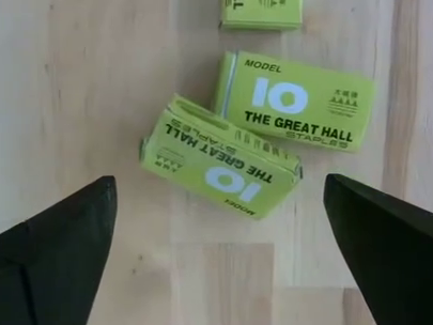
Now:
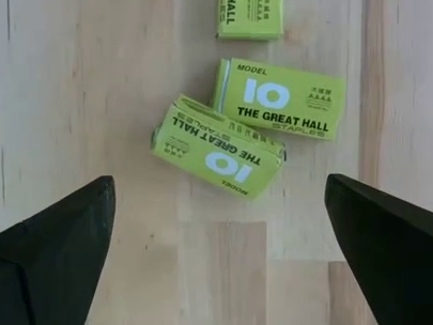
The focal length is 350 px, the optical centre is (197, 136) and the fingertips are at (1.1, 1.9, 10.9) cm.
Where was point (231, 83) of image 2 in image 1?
[237, 83]
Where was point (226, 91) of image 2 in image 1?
[230, 92]
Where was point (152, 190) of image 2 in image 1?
[141, 207]
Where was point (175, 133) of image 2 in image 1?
[169, 143]
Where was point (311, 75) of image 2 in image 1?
[334, 74]
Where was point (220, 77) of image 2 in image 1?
[224, 74]
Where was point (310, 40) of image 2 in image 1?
[332, 31]
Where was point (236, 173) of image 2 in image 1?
[241, 191]
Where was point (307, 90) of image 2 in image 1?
[329, 92]
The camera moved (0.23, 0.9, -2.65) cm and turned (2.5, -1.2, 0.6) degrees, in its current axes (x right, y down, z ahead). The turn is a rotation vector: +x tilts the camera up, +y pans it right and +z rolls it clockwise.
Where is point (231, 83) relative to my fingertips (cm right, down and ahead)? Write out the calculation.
In image 1: (237, 83)
Lens distortion: small
With the camera's turn undone = (237, 83) rotated by (-2.5, 1.2, -0.6) degrees = (244, 98)
Shift in y = 98 - 83 = 15 px
Pixels from centre = 98 - 136 = -38 px
Depth = (focal length · move down - pixels from centre · move ahead) / shift = (350 · 0.9 - (-38) · (-2.65)) / 15 = (315 - 100.7) / 15 = 214.3 / 15 = 14.3 cm
Right of the camera = (x - centre x) · depth / focal length = (231 - 197) · 14.3 / 350 = 1.4 cm
Down from the camera = (y - centre y) · depth / focal length = (83 - 136) · 14.3 / 350 = -2.2 cm
Offset = (right, down, depth) - fingertips = (1.4, -2.2, 14.3) - (1.1, 1.9, 10.9) = (0.3, -4.1, 3.4) cm
Between the fingers? no
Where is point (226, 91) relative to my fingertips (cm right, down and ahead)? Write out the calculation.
In image 1: (230, 92)
Lens distortion: small
With the camera's turn undone = (230, 92) rotated by (-2.5, 1.2, -0.6) degrees = (237, 107)
Shift in y = 107 - 91 = 16 px
Pixels from centre = 107 - 136 = -29 px
Depth = (focal length · move down - pixels from centre · move ahead) / shift = (350 · 0.9 - (-29) · (-2.65)) / 16 = (315 - 76.85) / 16 = 238.15 / 16 = 14.9 cm
Right of the camera = (x - centre x) · depth / focal length = (226 - 197) · 14.9 / 350 = 1.2 cm
Down from the camera = (y - centre y) · depth / focal length = (91 - 136) · 14.9 / 350 = -1.9 cm
Offset = (right, down, depth) - fingertips = (1.2, -1.9, 14.9) - (1.1, 1.9, 10.9) = (0.1, -3.8, 4.0) cm
Between the fingers? no
